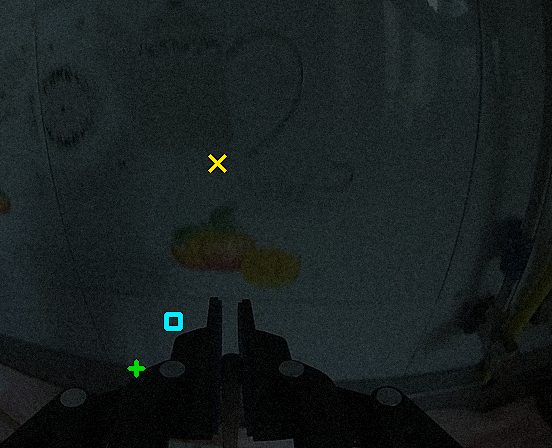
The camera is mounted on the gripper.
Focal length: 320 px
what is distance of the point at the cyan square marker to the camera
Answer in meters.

0.268m.

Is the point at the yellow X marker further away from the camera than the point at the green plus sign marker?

No.

